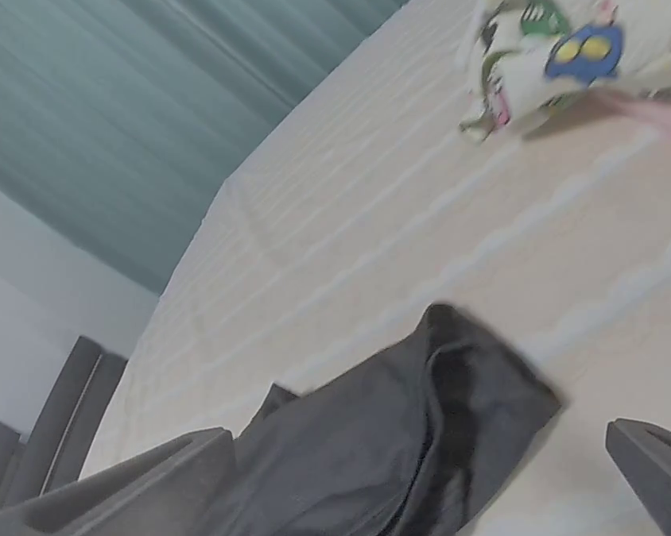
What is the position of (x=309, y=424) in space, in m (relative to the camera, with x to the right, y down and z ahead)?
(-0.017, 0.095, 0.247)

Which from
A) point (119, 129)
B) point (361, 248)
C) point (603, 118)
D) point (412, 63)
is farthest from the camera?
point (119, 129)

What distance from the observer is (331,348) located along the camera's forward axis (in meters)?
0.317

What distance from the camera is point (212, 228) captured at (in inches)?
44.56

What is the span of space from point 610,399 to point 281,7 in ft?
5.323

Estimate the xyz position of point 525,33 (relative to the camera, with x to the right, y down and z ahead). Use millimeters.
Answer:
(114, -144, 211)

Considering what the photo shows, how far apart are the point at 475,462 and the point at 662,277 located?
11.0cm

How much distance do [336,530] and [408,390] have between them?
0.246ft

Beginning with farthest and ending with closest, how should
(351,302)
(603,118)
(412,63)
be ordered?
(412,63) → (351,302) → (603,118)

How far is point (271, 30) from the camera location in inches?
56.23

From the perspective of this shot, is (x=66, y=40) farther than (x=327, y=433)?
Yes

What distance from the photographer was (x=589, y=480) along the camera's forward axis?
0.125 meters

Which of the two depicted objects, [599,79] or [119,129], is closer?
[599,79]

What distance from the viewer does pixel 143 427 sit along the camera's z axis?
0.612 metres

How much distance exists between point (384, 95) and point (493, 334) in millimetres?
491

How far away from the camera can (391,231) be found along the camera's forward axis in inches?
13.47

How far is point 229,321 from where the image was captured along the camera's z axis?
1.804 feet

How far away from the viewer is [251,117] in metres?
1.696

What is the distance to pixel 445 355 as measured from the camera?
18.9 cm

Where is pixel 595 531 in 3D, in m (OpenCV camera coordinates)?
(0.086, 0.095, 0.113)

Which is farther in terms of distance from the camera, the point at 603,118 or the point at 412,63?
the point at 412,63

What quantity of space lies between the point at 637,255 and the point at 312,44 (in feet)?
5.129

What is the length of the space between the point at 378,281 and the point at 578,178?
0.165 m
